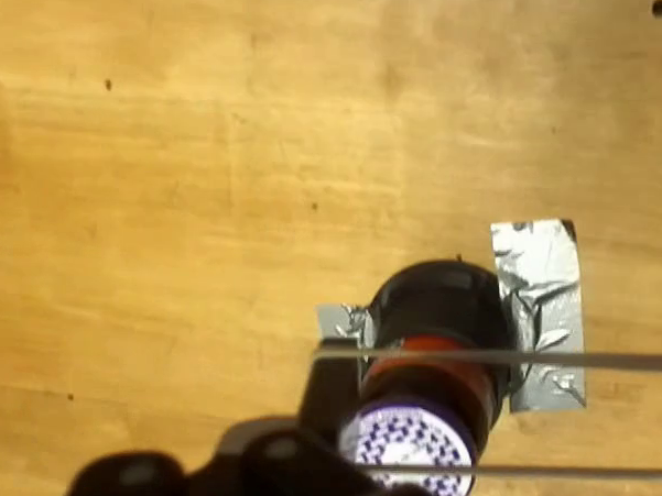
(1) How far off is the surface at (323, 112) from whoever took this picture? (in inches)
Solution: Roughly 18.5 inches.
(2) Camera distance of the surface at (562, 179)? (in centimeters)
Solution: Roughly 44.5 centimeters.
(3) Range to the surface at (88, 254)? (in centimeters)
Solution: Roughly 55.0 centimeters.
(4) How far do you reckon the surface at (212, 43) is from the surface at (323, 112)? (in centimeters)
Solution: Roughly 7.5 centimeters.
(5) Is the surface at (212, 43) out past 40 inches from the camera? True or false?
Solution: False.
